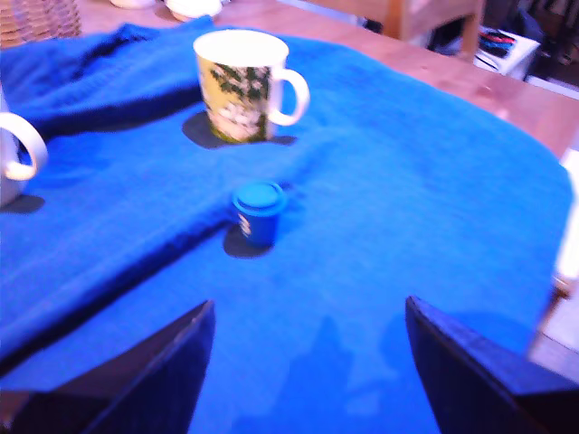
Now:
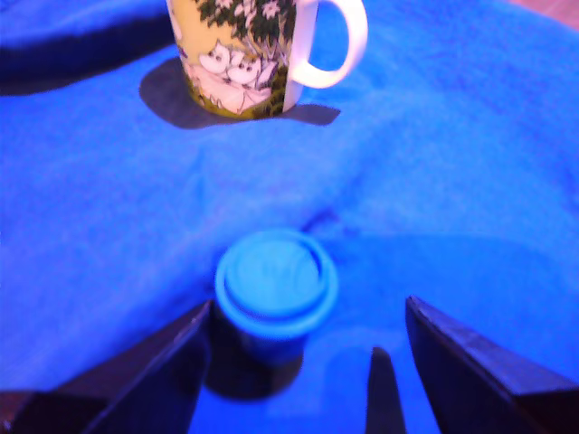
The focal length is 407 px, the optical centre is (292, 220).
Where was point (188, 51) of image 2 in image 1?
[212, 107]
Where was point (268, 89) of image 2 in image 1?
[257, 127]
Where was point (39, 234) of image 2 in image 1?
[144, 195]
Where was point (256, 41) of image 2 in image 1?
[250, 101]
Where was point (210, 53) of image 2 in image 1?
[225, 107]
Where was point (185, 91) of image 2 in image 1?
[209, 129]
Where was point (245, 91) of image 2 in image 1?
[244, 128]
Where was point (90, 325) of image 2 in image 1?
[181, 222]
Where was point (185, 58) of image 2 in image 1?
[210, 110]
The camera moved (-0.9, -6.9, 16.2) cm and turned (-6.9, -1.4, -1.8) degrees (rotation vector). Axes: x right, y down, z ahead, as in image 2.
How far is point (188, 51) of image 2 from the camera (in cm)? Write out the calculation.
In image 1: (212, 107)
Lens distortion: small
Corrected for the turn = (212, 107) rotated by (6.9, 1.4, 1.8) degrees = (224, 50)
Parallax in x = 224 - 188 = 36 px
Pixels from centre = 224 - 292 = -68 px
Depth = (focal length * move right - pixels from centre * move ahead) / parallax = (407 * (-0.9) - (-68) * 16.2) / 36 = (-366.3 - (-1101.6)) / 36 = 735.3 / 36 = 20.4 cm
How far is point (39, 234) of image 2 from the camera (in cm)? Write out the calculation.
In image 1: (144, 195)
Lens distortion: small
Corrected for the turn = (144, 195) rotated by (6.9, 1.4, 1.8) degrees = (155, 141)
Parallax in x = 155 - 39 = 116 px
Pixels from centre = 155 - 292 = -137 px
Depth = (focal length * move right - pixels from centre * move ahead) / parallax = (407 * (-0.9) - (-137) * 16.2) / 116 = (-366.3 - (-2219.4)) / 116 = 1853.1 / 116 = 16.0 cm
